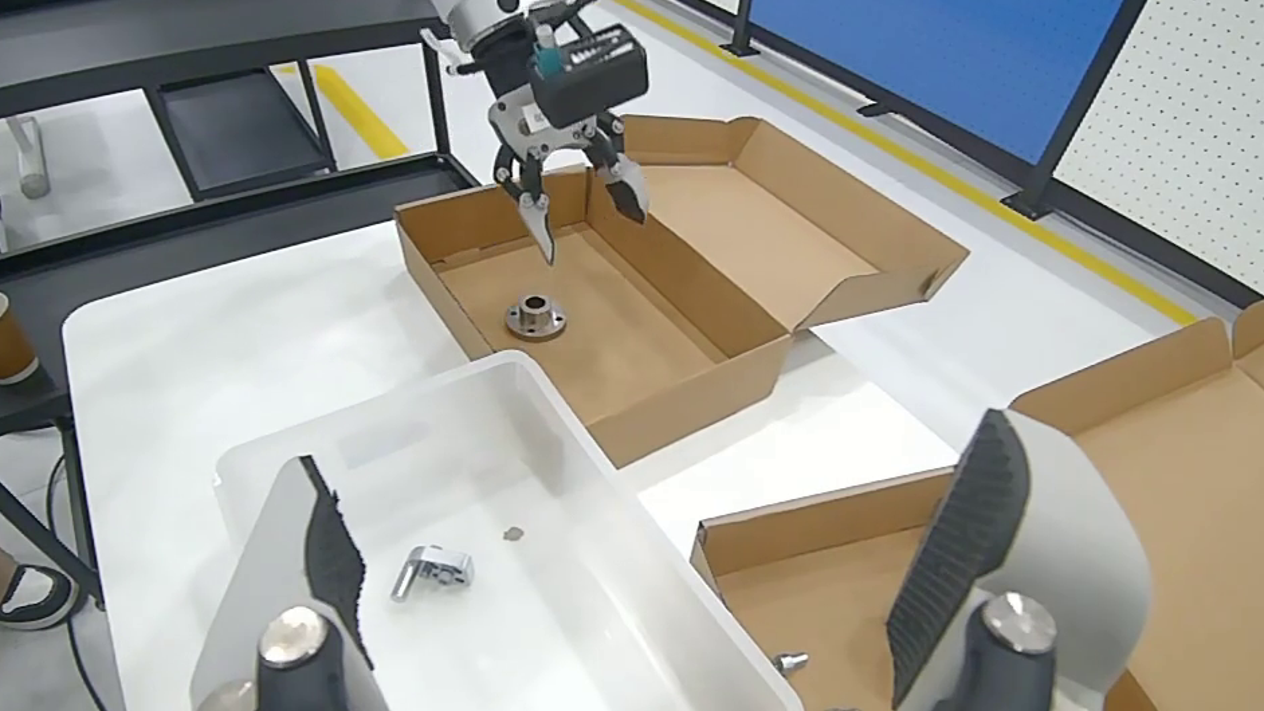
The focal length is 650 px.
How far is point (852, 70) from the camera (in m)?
2.29
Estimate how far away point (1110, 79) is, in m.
1.69
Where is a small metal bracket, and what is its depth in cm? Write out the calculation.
Position in the image: (434, 570)
Endpoints: (398, 576), (469, 559)
Span in the image = sqrt((469 - 398)^2 + (576 - 559)^2) = 73 px
True span ≈ 4.5 cm
Depth = focal length * true span / span in the image = 650 * 4.5 / 73 = 40.1 cm
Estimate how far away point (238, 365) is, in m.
0.52
